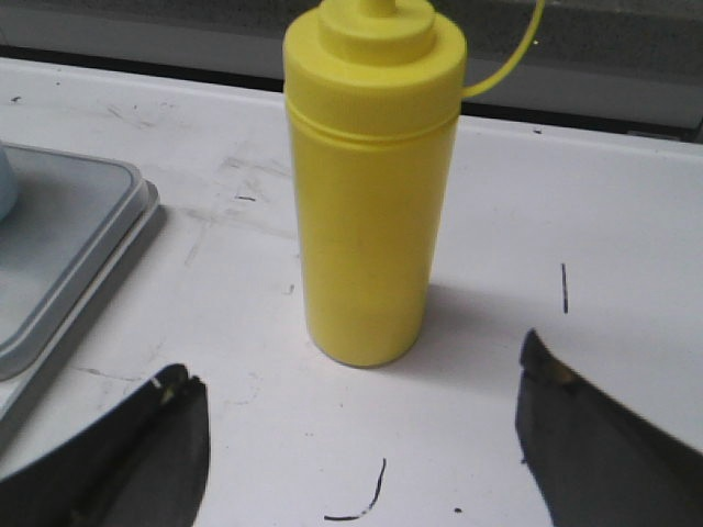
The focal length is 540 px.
Projected onto the approach axis, the distance from the fingertips to the bottle at [375, 90] comes to 2.7 inches.
To line the gripper up with the bottle at [375, 90], it should move 0.2 inches right and 2.3 inches up.
